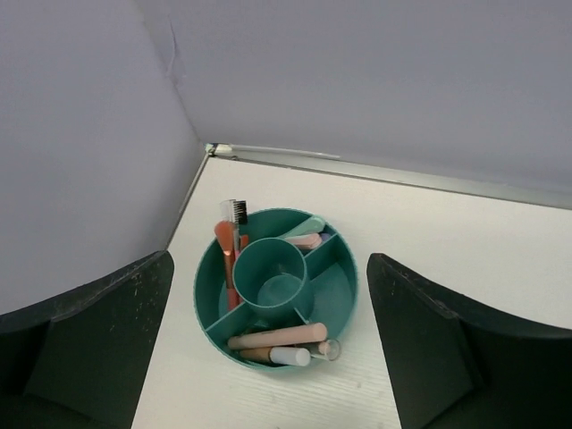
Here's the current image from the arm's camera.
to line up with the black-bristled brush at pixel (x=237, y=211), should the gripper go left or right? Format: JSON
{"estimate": "left"}
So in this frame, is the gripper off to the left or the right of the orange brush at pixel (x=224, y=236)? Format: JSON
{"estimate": "right"}
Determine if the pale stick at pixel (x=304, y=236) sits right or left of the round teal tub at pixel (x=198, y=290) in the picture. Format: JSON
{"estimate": "right"}
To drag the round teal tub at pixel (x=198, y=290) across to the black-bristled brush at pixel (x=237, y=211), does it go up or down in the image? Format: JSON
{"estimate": "up"}
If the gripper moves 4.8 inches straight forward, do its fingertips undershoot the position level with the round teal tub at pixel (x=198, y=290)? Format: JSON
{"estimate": false}
